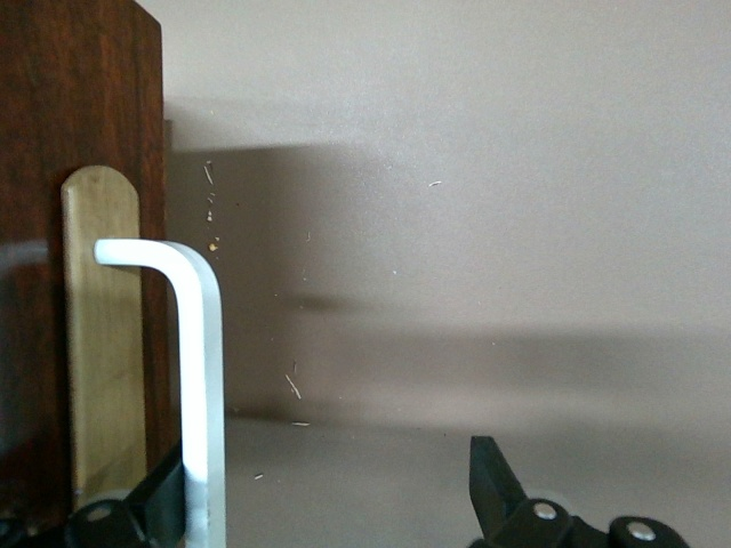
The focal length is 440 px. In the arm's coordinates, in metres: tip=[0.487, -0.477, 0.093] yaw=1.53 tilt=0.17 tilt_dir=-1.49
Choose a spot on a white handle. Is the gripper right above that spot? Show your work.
White handle: at (200, 378)
Going straight down, the gripper lands at: (381, 364)
Error right in the picture ≈ -0.030 m
Error up in the picture ≈ 0.039 m (measured parallel to the ground, though from here the point appears below the landing spot)
Picture right, in the arm's axes = (cos(yaw), sin(yaw)) = (cos(1.53), sin(1.53)) = (0.041, 0.999)
Picture up, in the arm's axes = (-sin(yaw), cos(yaw)) = (-0.999, 0.041)
Move = error right × picture right + error up × picture up = -0.030 × (0.041, 0.999) + 0.039 × (-0.999, 0.041) = (-0.040, -0.028) m
Goal = tip + move = (0.487, -0.477) + (-0.040, -0.028) = (0.447, -0.505) m
Length of the move = √((-0.040)² + (-0.028)²) = 0.049 m
Lined up (within 0.02 m)? 0.049 ≥ 0.02, so no
